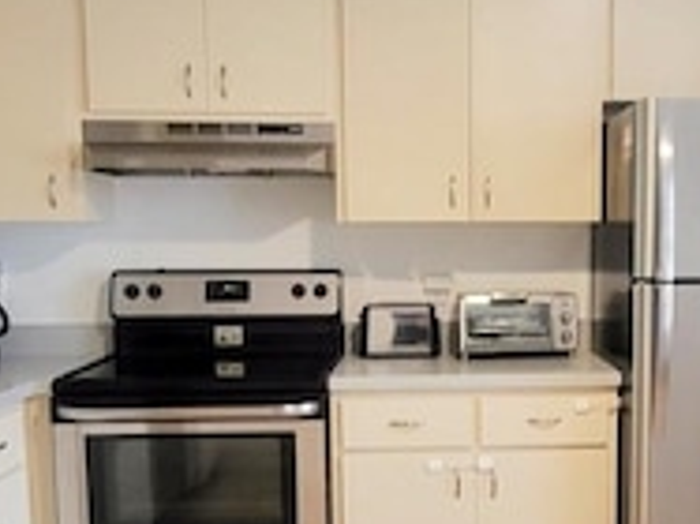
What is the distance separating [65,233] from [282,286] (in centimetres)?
76

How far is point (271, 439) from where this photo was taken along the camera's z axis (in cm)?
274

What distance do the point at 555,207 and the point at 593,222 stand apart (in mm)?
171

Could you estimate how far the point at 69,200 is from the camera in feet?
10.3

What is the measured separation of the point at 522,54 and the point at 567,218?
0.52 m

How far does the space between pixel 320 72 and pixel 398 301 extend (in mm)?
810

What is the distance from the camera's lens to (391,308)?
3203 mm

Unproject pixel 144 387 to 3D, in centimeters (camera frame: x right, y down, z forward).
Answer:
(-53, 35, 277)

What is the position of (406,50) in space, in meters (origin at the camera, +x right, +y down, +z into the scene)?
(0.20, -0.63, 2.98)

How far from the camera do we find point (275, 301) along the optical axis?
3.22 m

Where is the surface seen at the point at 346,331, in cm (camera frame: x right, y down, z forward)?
(1, 24, 334)

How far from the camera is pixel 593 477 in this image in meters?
2.70

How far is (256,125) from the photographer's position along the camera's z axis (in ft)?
9.91

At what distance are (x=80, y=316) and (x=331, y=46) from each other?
1.25 m

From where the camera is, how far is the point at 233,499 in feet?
9.10

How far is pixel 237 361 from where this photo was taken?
10.6 ft

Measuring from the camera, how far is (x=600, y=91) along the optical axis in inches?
115

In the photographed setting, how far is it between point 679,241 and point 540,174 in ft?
2.07
